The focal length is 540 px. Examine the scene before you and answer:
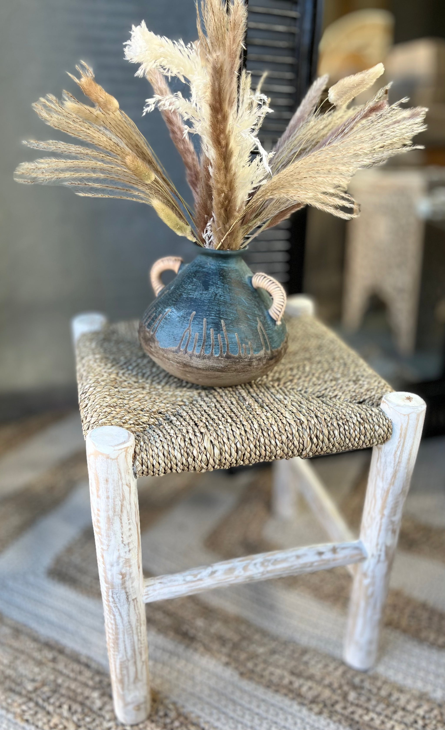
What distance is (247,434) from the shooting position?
0.57 m

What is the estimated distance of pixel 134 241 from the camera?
1308mm

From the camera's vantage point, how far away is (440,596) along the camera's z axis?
0.89 meters

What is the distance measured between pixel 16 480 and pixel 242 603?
1.85 feet

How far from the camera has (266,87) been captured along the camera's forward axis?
3.06ft

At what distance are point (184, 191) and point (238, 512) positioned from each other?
66cm

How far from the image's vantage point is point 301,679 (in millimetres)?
753

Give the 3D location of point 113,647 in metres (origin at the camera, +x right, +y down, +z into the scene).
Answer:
(-0.13, 0.34, 0.64)

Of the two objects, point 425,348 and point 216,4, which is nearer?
point 216,4

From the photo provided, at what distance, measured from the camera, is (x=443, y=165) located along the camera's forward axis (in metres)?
1.79

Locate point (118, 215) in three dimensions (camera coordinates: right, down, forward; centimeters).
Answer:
(-25, -36, 128)

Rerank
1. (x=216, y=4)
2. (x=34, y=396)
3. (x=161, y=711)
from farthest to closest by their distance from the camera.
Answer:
(x=34, y=396), (x=161, y=711), (x=216, y=4)

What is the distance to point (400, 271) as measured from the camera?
1.69 meters

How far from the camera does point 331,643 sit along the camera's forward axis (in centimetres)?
81

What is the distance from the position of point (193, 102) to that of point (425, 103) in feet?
5.87

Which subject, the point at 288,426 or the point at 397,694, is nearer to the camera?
the point at 288,426

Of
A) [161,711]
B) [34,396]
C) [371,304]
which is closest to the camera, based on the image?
[161,711]

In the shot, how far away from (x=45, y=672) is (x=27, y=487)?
1.45 feet

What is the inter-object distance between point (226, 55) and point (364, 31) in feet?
5.73

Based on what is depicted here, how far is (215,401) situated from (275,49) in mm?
688

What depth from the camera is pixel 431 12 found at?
7.55 feet

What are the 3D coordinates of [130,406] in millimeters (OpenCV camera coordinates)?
(-102, 45, 596)

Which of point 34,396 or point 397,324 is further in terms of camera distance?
point 397,324
